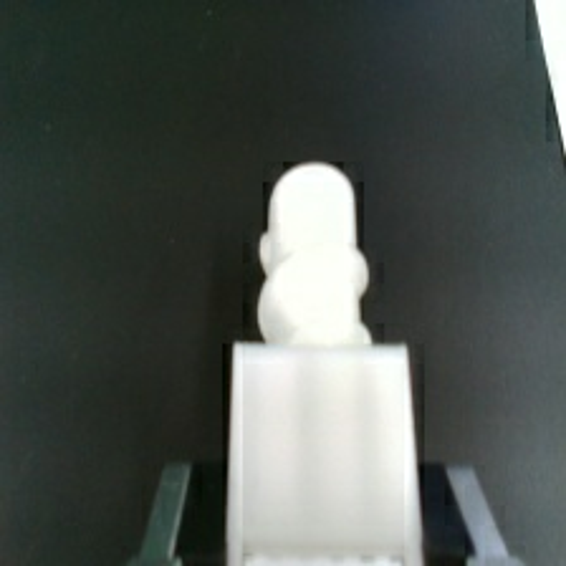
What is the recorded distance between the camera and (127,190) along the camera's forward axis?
0.362 ft

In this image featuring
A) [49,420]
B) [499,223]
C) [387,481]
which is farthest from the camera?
[499,223]

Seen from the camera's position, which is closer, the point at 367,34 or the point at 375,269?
the point at 375,269

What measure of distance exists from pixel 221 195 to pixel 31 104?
0.06 metres

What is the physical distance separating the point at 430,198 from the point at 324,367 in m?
0.07

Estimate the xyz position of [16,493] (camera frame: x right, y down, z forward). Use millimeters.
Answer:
(-60, 27, 89)

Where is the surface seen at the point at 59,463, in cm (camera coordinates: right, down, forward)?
(-5.2, 2.4, 9.1)

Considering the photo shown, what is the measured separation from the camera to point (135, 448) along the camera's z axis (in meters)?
0.09

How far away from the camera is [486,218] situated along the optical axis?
4.65 inches

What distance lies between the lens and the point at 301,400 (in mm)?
61

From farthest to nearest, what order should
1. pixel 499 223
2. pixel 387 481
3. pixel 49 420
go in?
pixel 499 223 > pixel 49 420 > pixel 387 481

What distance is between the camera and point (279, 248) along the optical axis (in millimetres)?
75

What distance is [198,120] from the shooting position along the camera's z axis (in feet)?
0.39

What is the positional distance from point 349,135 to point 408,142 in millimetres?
18

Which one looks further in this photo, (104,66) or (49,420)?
(104,66)

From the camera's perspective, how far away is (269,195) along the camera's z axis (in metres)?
0.11

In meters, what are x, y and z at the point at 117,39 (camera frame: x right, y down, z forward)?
(-0.052, -0.041, 0.123)

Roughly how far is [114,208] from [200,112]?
2.9 cm

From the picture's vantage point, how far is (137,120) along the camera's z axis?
0.382ft

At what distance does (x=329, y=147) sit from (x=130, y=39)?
6.4 cm

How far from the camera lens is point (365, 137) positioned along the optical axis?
12.2 cm

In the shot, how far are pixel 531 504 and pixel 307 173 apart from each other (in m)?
0.07

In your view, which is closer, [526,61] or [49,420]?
[49,420]
